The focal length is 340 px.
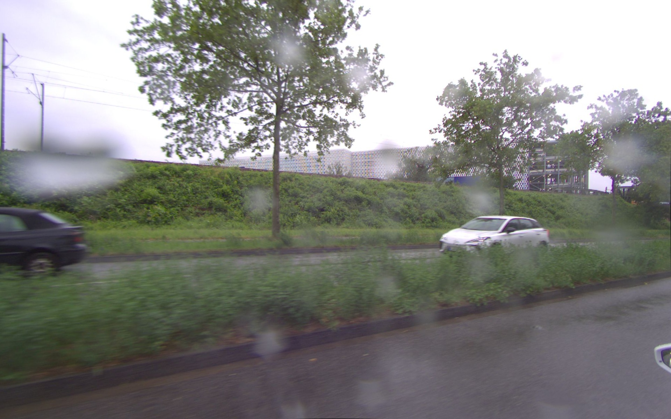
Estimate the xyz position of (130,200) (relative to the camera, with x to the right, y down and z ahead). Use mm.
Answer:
(-14666, -744, 24304)

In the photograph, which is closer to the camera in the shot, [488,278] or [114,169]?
[488,278]

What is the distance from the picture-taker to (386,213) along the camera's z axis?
1318 inches

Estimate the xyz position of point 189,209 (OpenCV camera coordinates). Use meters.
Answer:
(-10.91, -0.19, 25.31)

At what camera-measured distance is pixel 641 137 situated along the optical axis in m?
26.6

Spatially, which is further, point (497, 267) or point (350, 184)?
point (350, 184)

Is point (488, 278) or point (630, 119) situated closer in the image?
point (488, 278)

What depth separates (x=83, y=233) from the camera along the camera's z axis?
7390 millimetres

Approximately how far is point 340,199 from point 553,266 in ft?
85.8

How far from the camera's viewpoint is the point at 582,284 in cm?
715

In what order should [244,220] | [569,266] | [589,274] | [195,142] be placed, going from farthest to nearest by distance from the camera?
[244,220]
[195,142]
[589,274]
[569,266]

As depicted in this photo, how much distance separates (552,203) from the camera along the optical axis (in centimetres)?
4982

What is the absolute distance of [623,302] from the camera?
27.7ft

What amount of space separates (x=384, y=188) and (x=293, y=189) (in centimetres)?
1106

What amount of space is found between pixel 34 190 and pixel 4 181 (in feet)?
4.90

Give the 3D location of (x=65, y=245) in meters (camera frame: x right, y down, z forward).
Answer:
(-5.69, 0.68, 7.19)

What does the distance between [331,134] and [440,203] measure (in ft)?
82.7

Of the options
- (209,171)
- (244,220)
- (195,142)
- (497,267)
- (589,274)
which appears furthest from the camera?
(209,171)

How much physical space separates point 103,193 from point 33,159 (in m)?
5.36

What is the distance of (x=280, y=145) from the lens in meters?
17.2

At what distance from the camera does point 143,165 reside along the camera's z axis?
2819cm

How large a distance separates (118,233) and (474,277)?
7548mm

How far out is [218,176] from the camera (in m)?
29.7
